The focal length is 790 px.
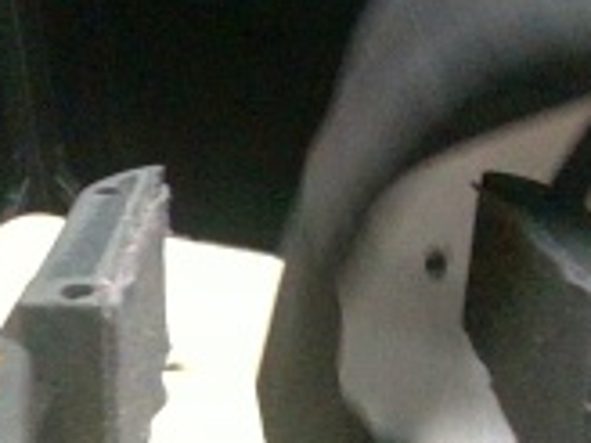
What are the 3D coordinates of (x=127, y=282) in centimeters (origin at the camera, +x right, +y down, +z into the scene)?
(-1.7, 0.6, 8.0)

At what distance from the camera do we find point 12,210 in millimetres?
1663

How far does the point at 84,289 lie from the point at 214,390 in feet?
1.41

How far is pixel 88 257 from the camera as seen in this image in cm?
8.2

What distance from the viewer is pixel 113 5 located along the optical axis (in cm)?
142.8

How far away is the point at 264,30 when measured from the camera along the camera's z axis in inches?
51.72

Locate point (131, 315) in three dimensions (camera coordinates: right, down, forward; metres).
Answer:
(-0.017, 0.010, 0.082)

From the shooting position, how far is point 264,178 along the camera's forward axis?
1.43 meters

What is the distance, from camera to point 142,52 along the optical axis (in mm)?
1440

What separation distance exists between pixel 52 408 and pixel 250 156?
4.453 feet

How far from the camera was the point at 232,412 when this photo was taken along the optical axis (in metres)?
0.47

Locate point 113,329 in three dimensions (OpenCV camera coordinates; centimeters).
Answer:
(-1.8, 1.0, 7.5)

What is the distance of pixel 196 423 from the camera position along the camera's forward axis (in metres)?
0.46

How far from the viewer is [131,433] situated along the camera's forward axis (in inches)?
3.31
